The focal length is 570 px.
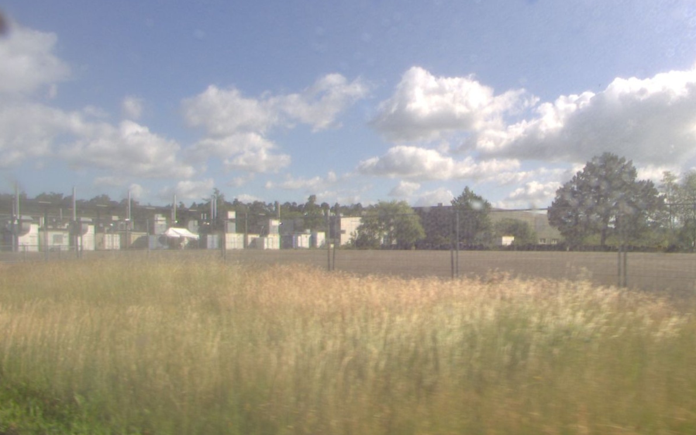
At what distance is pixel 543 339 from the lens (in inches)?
213

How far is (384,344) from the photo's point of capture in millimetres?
5210

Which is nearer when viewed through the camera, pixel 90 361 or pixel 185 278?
pixel 90 361

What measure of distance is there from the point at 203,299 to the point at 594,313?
252 inches

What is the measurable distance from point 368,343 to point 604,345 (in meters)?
2.36

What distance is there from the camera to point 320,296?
28.8ft

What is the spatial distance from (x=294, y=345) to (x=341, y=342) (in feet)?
3.42

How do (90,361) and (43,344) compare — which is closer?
(90,361)

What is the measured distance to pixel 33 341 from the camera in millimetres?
6761

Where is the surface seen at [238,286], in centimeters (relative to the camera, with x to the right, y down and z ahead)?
(-171, 107, 943)

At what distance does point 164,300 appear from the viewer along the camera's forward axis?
9075mm

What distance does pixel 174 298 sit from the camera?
10.3m

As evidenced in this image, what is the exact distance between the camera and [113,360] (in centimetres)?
582

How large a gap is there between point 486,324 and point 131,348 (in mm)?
3713

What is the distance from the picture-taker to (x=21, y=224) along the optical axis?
279ft

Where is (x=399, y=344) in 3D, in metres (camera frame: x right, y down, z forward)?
(0.48, 1.14, 5.28)

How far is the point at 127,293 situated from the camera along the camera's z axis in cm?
1046

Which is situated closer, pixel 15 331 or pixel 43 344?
pixel 43 344

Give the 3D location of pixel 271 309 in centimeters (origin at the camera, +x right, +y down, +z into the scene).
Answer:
(-105, 124, 819)

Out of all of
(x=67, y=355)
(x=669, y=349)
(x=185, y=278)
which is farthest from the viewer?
(x=185, y=278)

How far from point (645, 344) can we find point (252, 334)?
14.1 ft

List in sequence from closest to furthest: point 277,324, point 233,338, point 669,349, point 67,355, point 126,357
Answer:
point 669,349, point 126,357, point 67,355, point 233,338, point 277,324

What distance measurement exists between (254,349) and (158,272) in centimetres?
643
